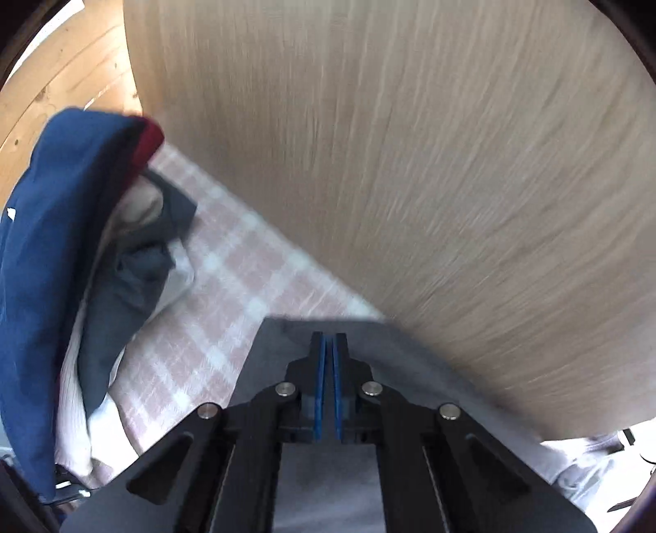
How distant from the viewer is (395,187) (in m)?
0.09

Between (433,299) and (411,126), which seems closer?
(411,126)

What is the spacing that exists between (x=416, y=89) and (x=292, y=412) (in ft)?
0.35

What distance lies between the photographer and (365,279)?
0.14 meters

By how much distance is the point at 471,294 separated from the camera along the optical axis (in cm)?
10.0

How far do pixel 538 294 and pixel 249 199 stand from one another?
0.596 feet

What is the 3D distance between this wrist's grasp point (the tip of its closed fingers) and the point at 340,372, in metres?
0.04

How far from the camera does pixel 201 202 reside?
0.588ft

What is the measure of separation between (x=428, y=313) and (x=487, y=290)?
40mm

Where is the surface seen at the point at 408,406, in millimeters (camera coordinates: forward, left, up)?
(66, -24, -40)

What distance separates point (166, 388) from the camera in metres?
0.12

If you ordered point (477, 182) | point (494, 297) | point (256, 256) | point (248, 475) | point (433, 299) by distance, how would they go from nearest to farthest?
point (248, 475) < point (477, 182) < point (494, 297) < point (433, 299) < point (256, 256)

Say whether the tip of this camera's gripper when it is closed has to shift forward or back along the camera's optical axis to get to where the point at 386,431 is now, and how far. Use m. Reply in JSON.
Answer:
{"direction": "back", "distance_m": 0.073}

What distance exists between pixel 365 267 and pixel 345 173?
0.178 feet

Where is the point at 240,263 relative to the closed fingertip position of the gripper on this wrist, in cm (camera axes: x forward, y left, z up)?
(2.7, 5.8, 4.3)

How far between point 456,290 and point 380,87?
9.0 cm

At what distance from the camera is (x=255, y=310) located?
0.472 feet

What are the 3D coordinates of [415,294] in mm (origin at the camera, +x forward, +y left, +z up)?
(125, -45, -11)

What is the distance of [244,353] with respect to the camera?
133 millimetres

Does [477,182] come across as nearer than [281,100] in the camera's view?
Yes

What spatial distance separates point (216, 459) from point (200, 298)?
0.385ft

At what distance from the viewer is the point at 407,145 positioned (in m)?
0.08

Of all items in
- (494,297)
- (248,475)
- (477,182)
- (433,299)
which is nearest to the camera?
(248,475)

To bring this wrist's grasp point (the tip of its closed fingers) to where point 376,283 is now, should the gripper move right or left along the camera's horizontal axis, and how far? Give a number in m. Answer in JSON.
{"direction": "right", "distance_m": 0.026}

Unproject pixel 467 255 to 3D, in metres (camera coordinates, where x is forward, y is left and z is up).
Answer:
(0.090, -0.056, 0.007)

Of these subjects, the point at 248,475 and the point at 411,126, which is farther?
the point at 411,126

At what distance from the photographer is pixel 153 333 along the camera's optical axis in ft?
0.46
